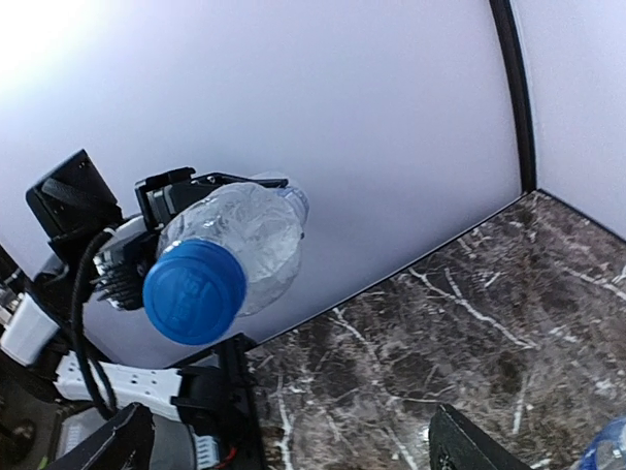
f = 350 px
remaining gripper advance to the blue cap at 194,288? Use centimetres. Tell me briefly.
Approx. 2.0 cm.
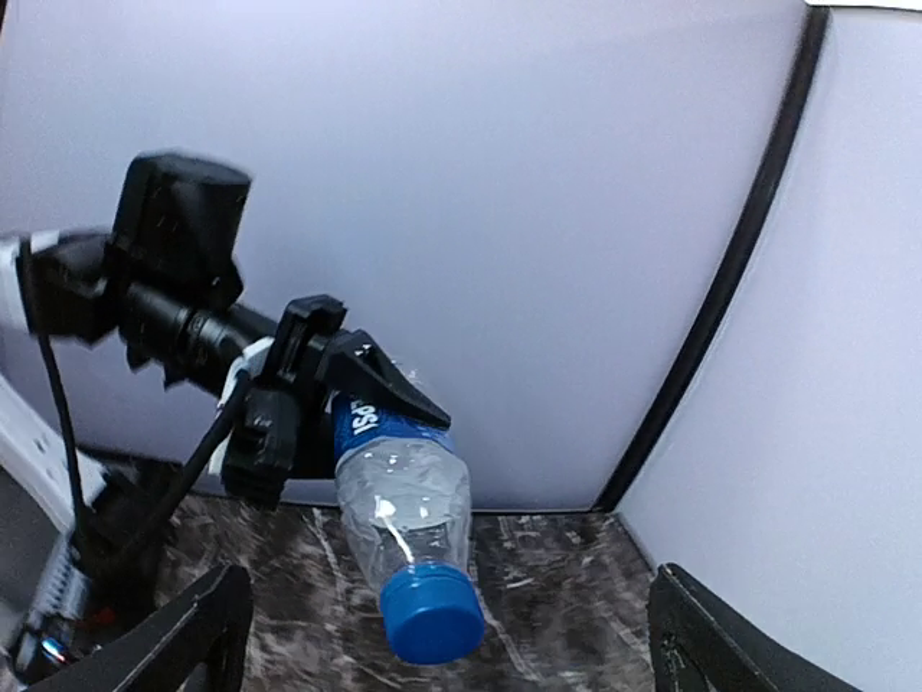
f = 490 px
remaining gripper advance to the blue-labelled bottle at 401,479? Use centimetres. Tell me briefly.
Approx. 7.9 cm.
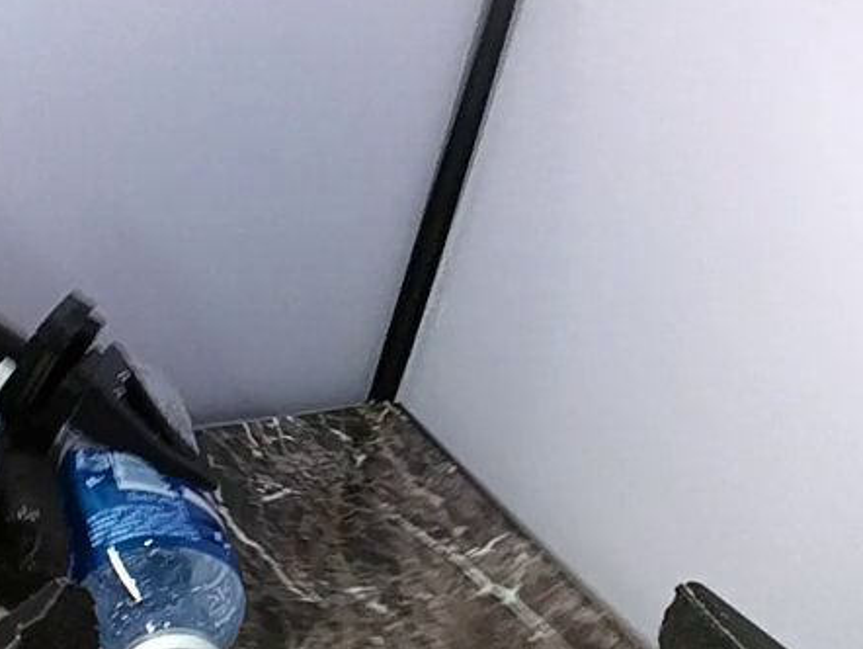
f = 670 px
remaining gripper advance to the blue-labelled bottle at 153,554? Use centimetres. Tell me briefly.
Approx. 7.4 cm.
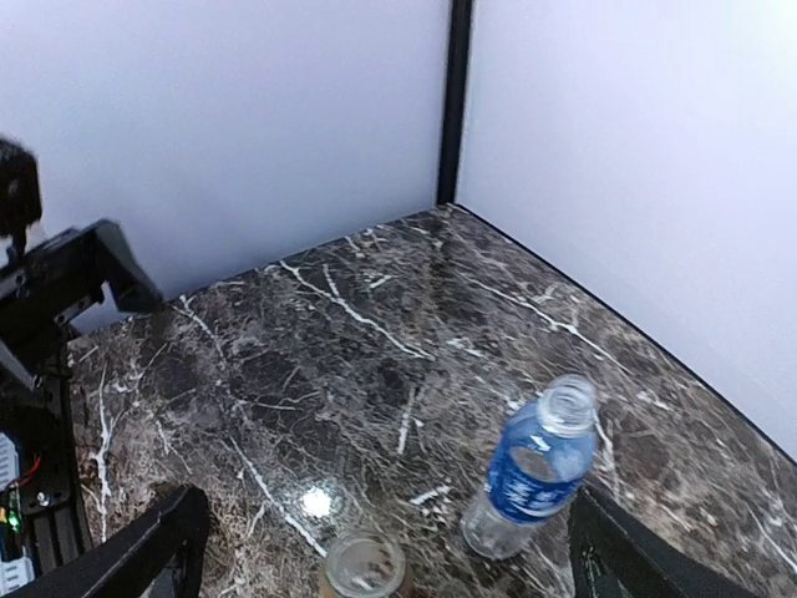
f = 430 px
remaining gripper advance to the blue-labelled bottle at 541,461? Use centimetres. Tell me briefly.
Approx. 9.8 cm.
